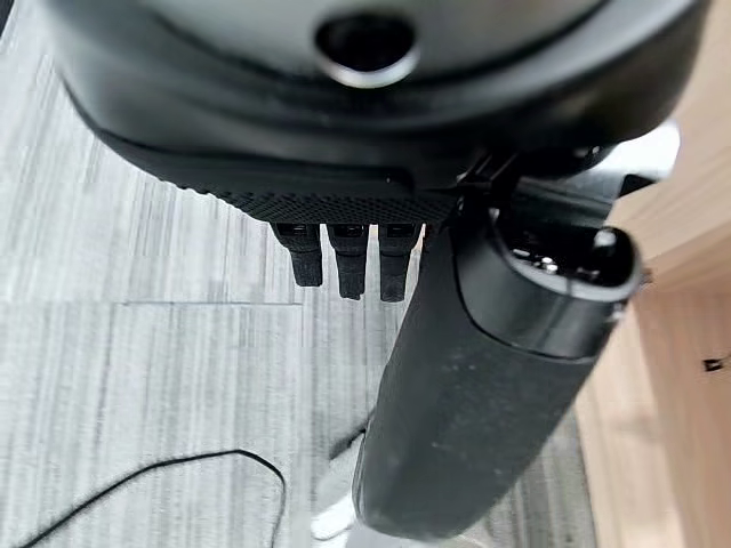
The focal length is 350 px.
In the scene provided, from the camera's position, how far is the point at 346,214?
8.4 cm

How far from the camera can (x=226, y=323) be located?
0.64 metres

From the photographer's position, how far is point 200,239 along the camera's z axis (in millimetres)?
676

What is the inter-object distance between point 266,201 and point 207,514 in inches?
26.06

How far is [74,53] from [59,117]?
3.192 feet

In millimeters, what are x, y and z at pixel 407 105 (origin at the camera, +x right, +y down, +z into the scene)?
(4, -25, 48)

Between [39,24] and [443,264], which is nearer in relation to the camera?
[443,264]

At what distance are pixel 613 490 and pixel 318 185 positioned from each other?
0.73 meters

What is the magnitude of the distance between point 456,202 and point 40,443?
0.80 meters

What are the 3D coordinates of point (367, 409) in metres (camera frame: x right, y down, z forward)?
(-0.026, 0.222, 0.623)

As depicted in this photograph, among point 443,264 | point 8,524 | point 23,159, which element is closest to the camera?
point 443,264

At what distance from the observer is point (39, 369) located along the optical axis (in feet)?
1.93

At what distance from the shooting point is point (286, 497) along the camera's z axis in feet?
1.88

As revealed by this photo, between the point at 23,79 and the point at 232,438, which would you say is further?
the point at 23,79

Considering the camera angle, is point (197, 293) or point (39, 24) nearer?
point (197, 293)

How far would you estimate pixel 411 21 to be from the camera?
4.2cm

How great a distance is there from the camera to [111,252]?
65.2 cm

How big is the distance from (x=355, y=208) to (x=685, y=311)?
808 millimetres

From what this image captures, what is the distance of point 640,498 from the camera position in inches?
22.10

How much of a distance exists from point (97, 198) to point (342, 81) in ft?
2.78

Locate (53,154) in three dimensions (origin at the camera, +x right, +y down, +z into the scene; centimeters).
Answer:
(-65.6, -26.0, 69.5)

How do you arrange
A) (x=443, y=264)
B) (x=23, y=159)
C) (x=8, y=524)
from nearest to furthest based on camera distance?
(x=443, y=264) → (x=8, y=524) → (x=23, y=159)

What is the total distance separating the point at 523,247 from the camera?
6.0cm
